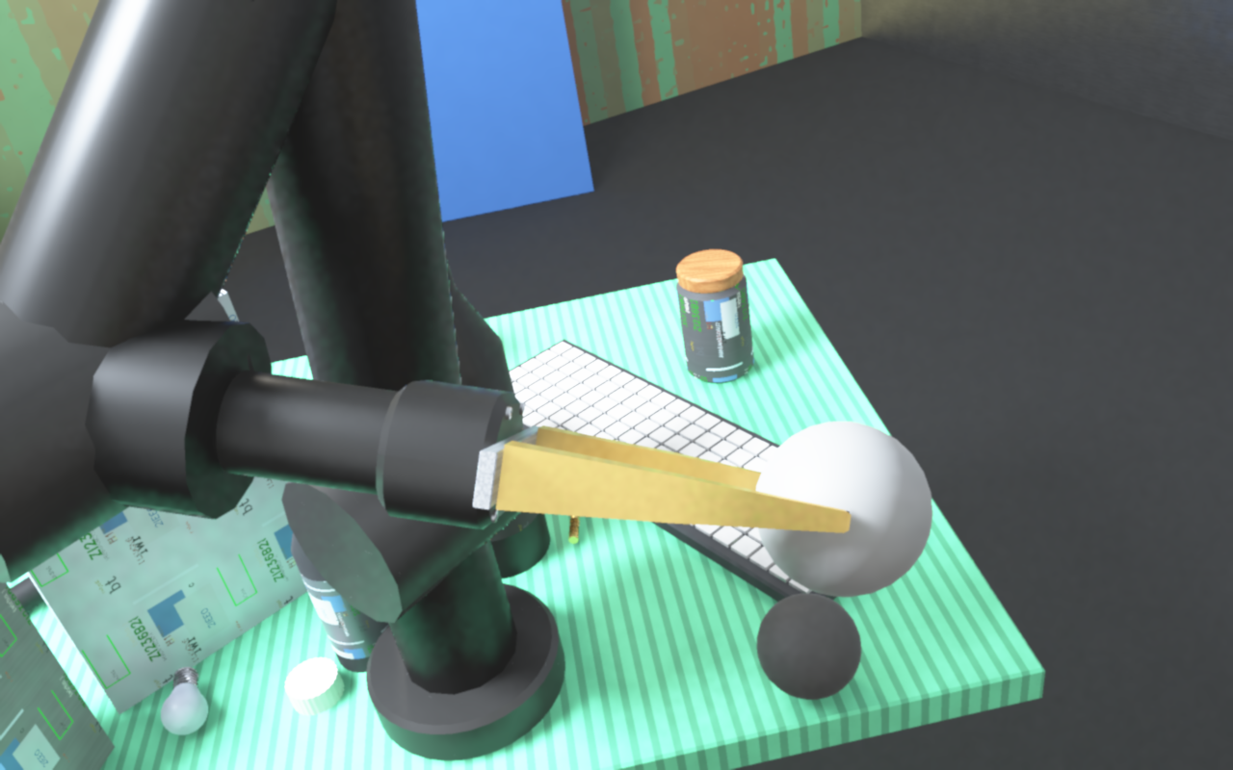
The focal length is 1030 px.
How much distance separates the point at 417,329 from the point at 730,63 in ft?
11.67

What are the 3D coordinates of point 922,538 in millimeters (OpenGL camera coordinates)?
(111, -56, -377)

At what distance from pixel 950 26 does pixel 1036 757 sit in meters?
2.89

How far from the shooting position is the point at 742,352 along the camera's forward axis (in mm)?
971

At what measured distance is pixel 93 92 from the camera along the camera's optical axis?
1.210 feet

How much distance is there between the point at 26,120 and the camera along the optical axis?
2.89 metres

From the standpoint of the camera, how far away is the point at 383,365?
516 millimetres

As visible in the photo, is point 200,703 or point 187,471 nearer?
point 187,471

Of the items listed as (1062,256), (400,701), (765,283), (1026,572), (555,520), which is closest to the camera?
(400,701)

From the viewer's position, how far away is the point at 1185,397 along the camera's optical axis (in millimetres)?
1949

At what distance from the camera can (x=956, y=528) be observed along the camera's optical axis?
175.2cm

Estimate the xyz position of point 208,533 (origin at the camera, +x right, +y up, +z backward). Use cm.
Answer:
(-29.7, -10.8, -75.4)

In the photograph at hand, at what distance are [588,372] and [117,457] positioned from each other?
651 mm

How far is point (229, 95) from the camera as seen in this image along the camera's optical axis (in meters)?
0.38

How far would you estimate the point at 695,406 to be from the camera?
0.94 m

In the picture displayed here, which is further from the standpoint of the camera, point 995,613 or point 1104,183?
point 1104,183

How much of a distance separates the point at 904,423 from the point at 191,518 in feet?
5.03

